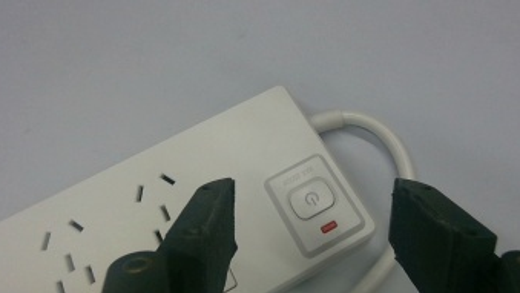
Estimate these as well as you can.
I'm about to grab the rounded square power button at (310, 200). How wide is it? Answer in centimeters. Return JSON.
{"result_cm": 1.7}

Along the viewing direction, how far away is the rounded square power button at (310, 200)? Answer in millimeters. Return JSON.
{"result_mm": 139}

